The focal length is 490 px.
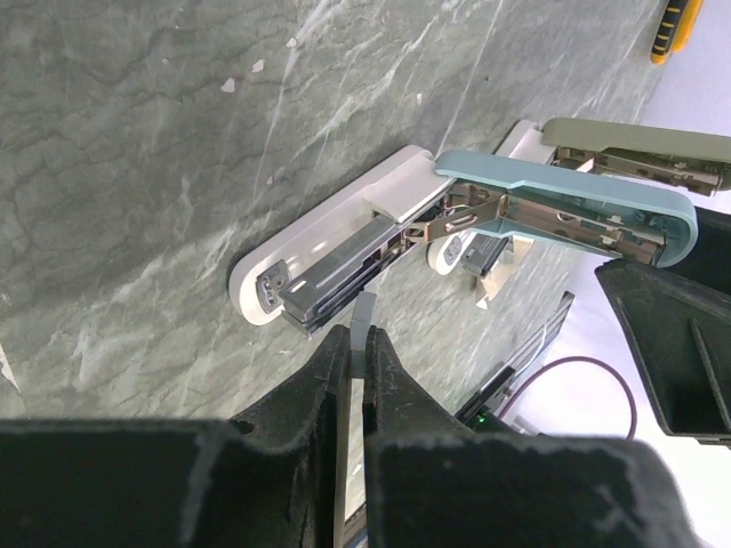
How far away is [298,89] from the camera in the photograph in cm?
15.6

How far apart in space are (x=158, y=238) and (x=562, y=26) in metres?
0.251

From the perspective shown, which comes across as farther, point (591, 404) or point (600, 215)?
point (591, 404)

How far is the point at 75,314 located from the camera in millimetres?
136

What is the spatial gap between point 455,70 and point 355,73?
0.065 m

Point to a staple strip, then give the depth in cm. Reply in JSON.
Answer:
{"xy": [362, 308], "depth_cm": 15.5}

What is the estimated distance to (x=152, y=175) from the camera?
13.3 centimetres

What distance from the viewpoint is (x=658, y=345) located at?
18.5cm

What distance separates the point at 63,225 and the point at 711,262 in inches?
9.06

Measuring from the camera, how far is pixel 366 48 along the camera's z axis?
169 millimetres

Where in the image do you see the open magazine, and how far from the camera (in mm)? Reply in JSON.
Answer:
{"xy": [338, 268], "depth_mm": 173}

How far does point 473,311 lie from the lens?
39.9 cm

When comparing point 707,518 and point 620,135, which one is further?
point 707,518

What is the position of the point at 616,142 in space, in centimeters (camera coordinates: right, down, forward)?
(13.6, -7.1, 26.1)

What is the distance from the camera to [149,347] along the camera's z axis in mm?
160

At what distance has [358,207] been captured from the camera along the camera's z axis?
191mm

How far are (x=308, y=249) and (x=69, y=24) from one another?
9.6 cm

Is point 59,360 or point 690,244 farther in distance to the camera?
point 690,244

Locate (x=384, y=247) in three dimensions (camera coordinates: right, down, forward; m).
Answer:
(0.007, -0.010, 0.184)
